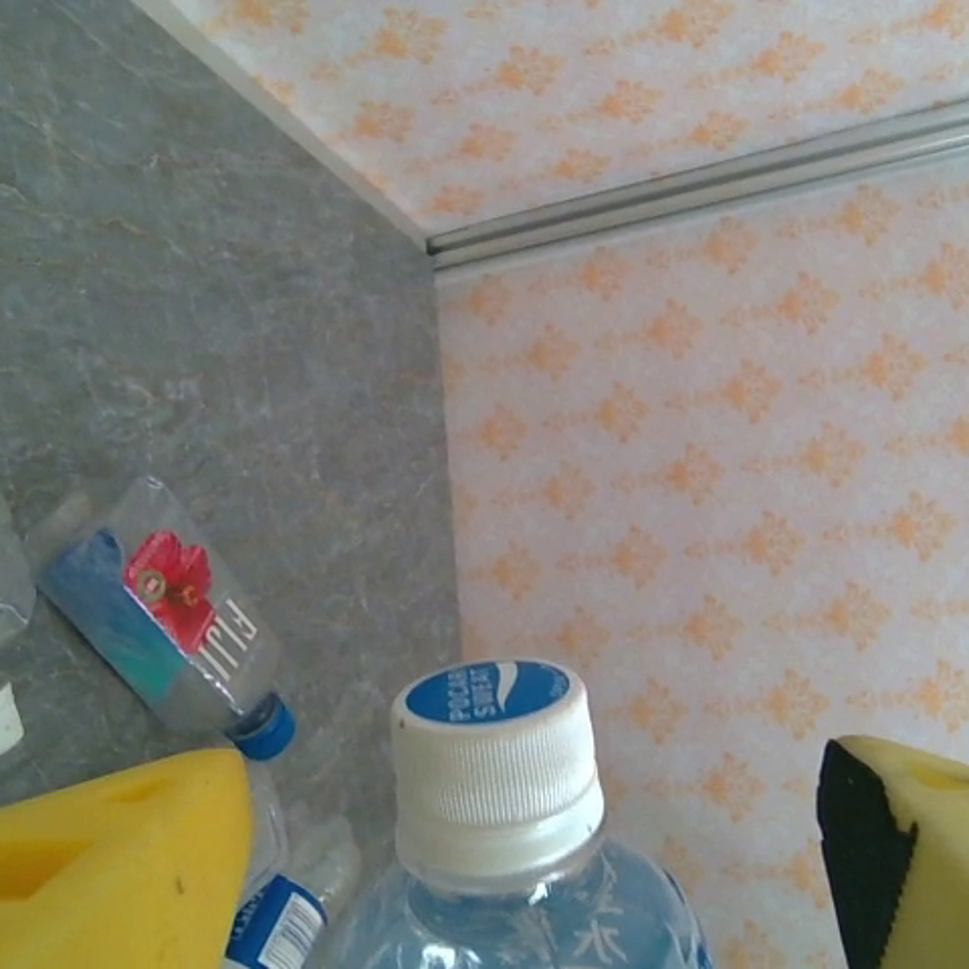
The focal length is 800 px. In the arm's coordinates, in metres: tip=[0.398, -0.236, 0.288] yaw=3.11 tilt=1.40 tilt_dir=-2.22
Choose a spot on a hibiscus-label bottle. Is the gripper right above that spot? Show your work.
Hibiscus-label bottle: at (156, 616)
Where the gripper would land: left of the image
Error right in the image ~ 0.153 m
Error up in the image ~ 0.089 m
Image right, in the arm's axes = (cos(yaw), sin(yaw)) = (cos(3.11), sin(3.11)) = (-1.000, 0.032)
Image up, in the arm's axes = (-sin(yaw), cos(yaw)) = (-0.032, -1.000)
Move = error right * image right + error up * image up = 0.153 * (-1.000, 0.032) + 0.089 * (-0.032, -1.000) = (-0.156, -0.084) m
Goal = tip + move = (0.398, -0.236) + (-0.156, -0.084) = (0.242, -0.320) m
Length of the move = sqrt((-0.156)**2 + (-0.084)**2) = 0.177 m
Lined up (within 0.02 m)? 0.177 >= 0.02, so no
